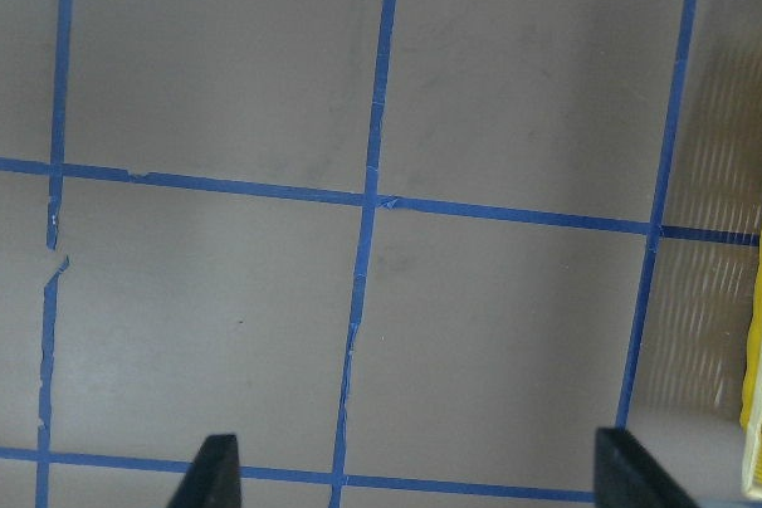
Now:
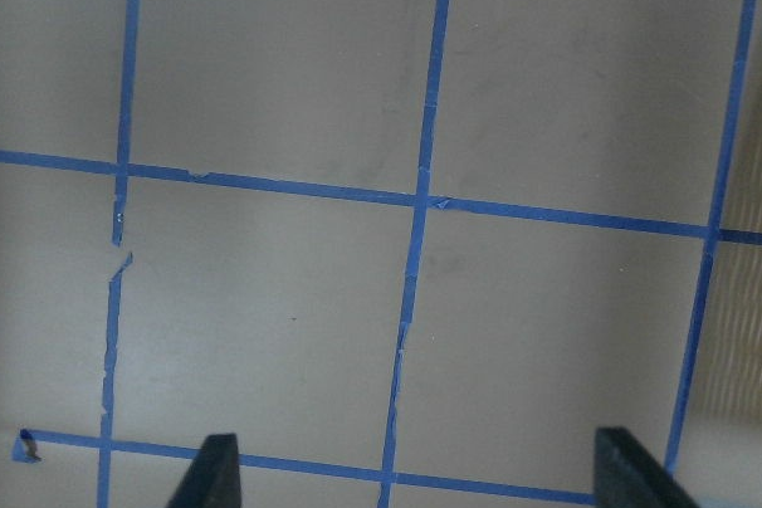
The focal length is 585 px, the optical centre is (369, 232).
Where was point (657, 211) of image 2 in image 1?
[601, 209]
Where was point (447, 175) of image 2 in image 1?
[395, 174]
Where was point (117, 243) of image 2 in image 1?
[52, 246]
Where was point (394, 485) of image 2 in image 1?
[344, 488]
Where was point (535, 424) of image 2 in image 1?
[485, 421]
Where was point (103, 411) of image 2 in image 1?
[40, 423]
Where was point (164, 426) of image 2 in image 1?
[105, 436]
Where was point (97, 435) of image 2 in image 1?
[34, 448]
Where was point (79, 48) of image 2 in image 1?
[8, 41]
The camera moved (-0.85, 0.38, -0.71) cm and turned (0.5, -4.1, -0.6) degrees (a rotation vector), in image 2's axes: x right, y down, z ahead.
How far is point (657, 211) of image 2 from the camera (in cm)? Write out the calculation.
Same point in image 1: (601, 209)
Lens distortion: small
Corrected for the turn = (601, 209) rotated by (-0.5, 4.1, 0.6) degrees = (651, 216)
Parallax in x = 651 − 657 = -6 px, too small to triangulate
Estimated depth ≈ 47.4 cm
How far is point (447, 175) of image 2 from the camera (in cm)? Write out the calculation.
Same point in image 1: (395, 174)
Lens distortion: small
Corrected for the turn = (395, 174) rotated by (-0.5, 4.1, 0.6) degrees = (438, 179)
Parallax in x = 438 − 447 = -9 px, too small to triangulate
Estimated depth ≈ 47.4 cm
